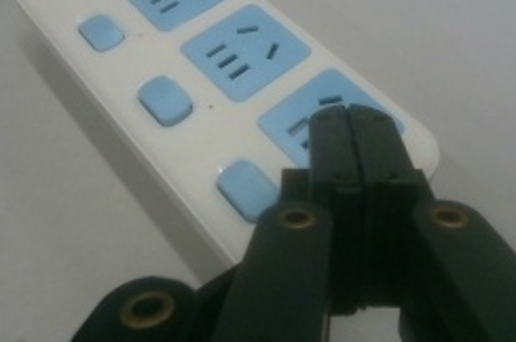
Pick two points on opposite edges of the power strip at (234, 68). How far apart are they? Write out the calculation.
Actual size ≈ 7.0 cm
Edge pixels: (137, 150), (290, 21)
Size in the image = √((290 − 137)² + (150 − 21)²) = 200 px
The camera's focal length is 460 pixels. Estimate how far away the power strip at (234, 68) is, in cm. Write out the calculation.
Distance from the camera = focal length × actual size ÷ size in the image = 460 × 7.0 ÷ 200 = 16.1 cm
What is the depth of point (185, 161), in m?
0.14
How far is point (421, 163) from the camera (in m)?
0.13
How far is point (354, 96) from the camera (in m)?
0.15
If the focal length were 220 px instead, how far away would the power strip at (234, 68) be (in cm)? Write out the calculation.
Distance from the camera = focal length × actual size ÷ size in the image = 220 × 7.0 ÷ 200 = 7.7 cm
